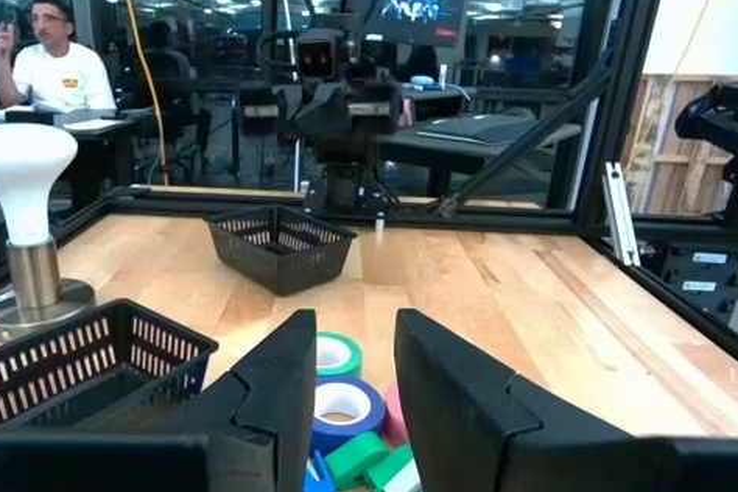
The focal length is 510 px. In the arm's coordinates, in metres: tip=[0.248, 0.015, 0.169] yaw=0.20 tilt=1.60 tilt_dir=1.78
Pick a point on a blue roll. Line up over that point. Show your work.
Blue roll: at (349, 396)
Going straight down, the gripper lands: below the image
Offset right in the image: about 0.026 m
Offset up in the image: about 0.205 m
Image right, in the arm's axes = (cos(yaw), sin(yaw)) = (cos(0.20), sin(0.20)) = (0.980, 0.199)
Image up, in the arm's axes = (-sin(yaw), cos(yaw)) = (-0.199, 0.980)
Move = offset right * image right + offset up * image up = 0.026 * (0.980, 0.199) + 0.205 * (-0.199, 0.980) = (-0.015, 0.206) m
New position = tip + move = (0.248, 0.015) + (-0.015, 0.206) = (0.233, 0.221) m
Length of the move = sqrt((-0.015)^2 + 0.206^2) = 0.207 m
Lined up before the move (within 0.02 m)? 0.207 >= 0.02, so no
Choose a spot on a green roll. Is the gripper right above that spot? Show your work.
Green roll: at (338, 352)
Going straight down, the gripper lands: below the image
Offset right in the image: about 0.020 m
Offset up in the image: about 0.252 m
Image right, in the arm's axes = (cos(yaw), sin(yaw)) = (cos(0.20), sin(0.20)) = (0.980, 0.199)
Image up, in the arm's axes = (-sin(yaw), cos(yaw)) = (-0.199, 0.980)
Move = offset right * image right + offset up * image up = 0.020 * (0.980, 0.199) + 0.252 * (-0.199, 0.980) = (-0.031, 0.251) m
New position = tip + move = (0.248, 0.015) + (-0.031, 0.251) = (0.217, 0.266) m
Length of the move = sqrt((-0.031)^2 + 0.251^2) = 0.253 m
Lined up (within 0.02 m)? 0.253 >= 0.02, so no
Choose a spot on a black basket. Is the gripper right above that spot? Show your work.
Black basket: at (304, 259)
Going straight down, the gripper lands: below the image
Offset right in the image: about -0.010 m
Offset up in the image: about 0.411 m
Image right, in the arm's axes = (cos(yaw), sin(yaw)) = (cos(0.20), sin(0.20)) = (0.980, 0.199)
Image up, in the arm's axes = (-sin(yaw), cos(yaw)) = (-0.199, 0.980)
Move = offset right * image right + offset up * image up = -0.010 * (0.980, 0.199) + 0.411 * (-0.199, 0.980) = (-0.092, 0.401) m
New position = tip + move = (0.248, 0.015) + (-0.092, 0.401) = (0.156, 0.416) m
Length of the move = sqrt((-0.092)^2 + 0.401^2) = 0.411 m
Lined up (within 0.02 m)? 0.411 >= 0.02, so no
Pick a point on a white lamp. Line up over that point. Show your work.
White lamp: at (13, 154)
Going straight down, the gripper lands: below the image
Offset right in the image: about -0.245 m
Offset up in the image: about 0.299 m
Image right, in the arm's axes = (cos(yaw), sin(yaw)) = (cos(0.20), sin(0.20)) = (0.980, 0.199)
Image up, in the arm's axes = (-sin(yaw), cos(yaw)) = (-0.199, 0.980)
Move = offset right * image right + offset up * image up = -0.245 * (0.980, 0.199) + 0.299 * (-0.199, 0.980) = (-0.300, 0.244) m
New position = tip + move = (0.248, 0.015) + (-0.300, 0.244) = (-0.052, 0.259) m
Length of the move = sqrt((-0.300)^2 + 0.244^2) = 0.387 m
Lined up before the move (within 0.02 m)? 0.387 >= 0.02, so no
